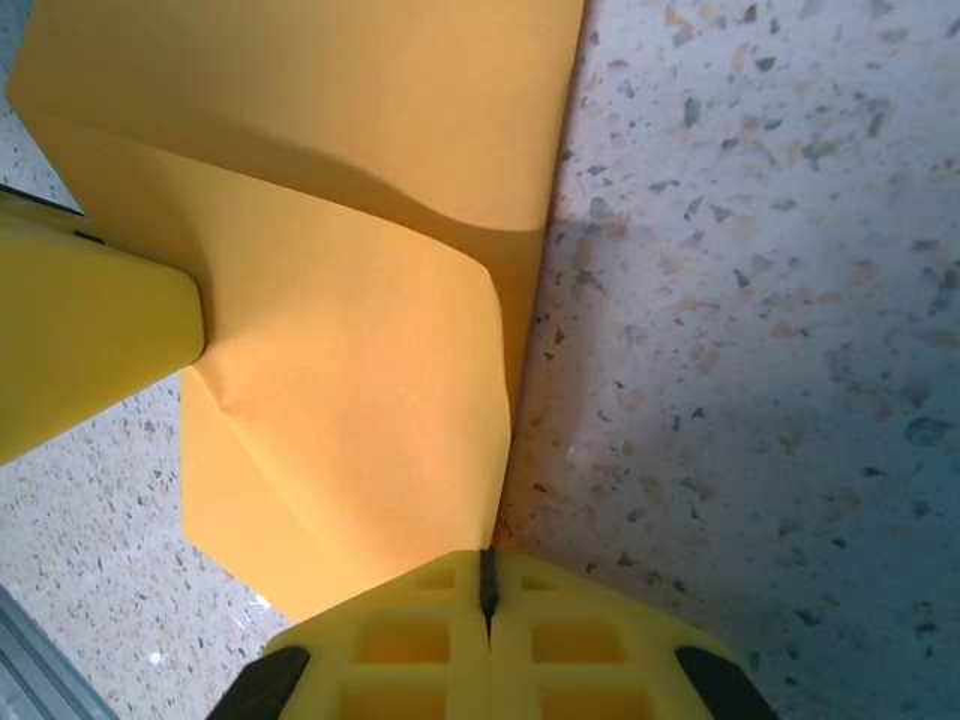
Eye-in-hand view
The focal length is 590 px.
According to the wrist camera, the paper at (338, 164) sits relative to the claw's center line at 5.9cm up.
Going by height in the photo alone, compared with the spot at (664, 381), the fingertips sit lower.
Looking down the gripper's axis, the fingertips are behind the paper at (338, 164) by 3.4cm.
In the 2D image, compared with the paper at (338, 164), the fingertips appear lower.
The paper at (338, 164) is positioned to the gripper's left.
